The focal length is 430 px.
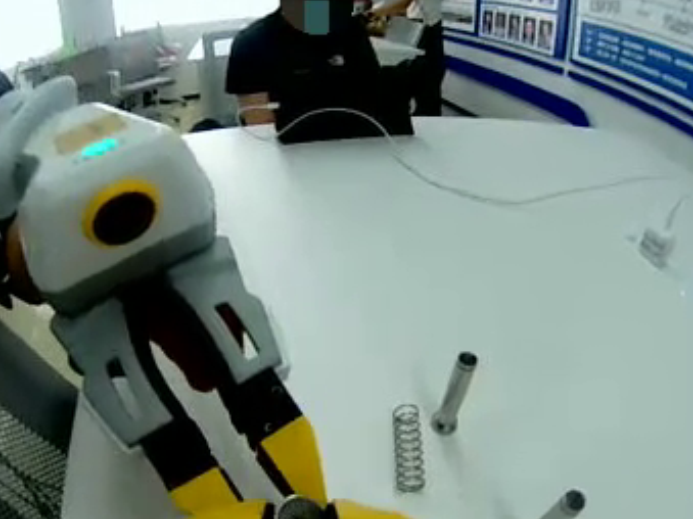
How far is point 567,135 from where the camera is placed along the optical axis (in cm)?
85.1

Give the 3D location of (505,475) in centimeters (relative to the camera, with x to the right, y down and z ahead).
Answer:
(9.6, 12.1, 21.5)

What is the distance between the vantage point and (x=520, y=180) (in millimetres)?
582

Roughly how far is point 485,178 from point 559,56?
8.839 ft

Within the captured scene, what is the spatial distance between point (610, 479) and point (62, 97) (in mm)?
349

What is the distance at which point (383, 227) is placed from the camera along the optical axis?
443mm

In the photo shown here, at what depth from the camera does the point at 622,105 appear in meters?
2.108

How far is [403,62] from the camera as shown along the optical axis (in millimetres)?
2156

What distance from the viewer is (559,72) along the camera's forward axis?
2.575 metres

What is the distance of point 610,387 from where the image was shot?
272 mm

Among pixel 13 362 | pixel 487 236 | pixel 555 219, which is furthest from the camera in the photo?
pixel 555 219

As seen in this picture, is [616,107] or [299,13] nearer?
[299,13]

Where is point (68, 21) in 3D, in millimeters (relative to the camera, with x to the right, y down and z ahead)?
(-2765, -2591, 3295)

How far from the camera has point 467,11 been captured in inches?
135.10

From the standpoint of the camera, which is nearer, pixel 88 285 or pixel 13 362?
pixel 88 285

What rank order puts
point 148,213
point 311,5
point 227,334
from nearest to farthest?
1. point 148,213
2. point 227,334
3. point 311,5

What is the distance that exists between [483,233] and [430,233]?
61 millimetres

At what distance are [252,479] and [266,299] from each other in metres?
0.158

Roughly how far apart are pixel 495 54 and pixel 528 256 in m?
3.514

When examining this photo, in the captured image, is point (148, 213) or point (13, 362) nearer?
point (148, 213)

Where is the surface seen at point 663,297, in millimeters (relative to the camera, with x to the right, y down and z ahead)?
(341, 30, 370)

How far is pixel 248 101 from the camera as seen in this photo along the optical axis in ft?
3.113

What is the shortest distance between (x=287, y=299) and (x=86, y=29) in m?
4.731
